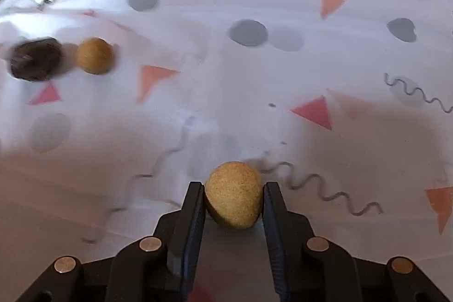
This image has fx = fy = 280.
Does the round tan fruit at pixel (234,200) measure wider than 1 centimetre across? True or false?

True

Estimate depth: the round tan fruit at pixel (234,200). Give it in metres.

0.107 metres

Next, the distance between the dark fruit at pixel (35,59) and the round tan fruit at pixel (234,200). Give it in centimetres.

16.3 centimetres

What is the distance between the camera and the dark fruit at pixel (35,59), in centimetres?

15.9 centimetres

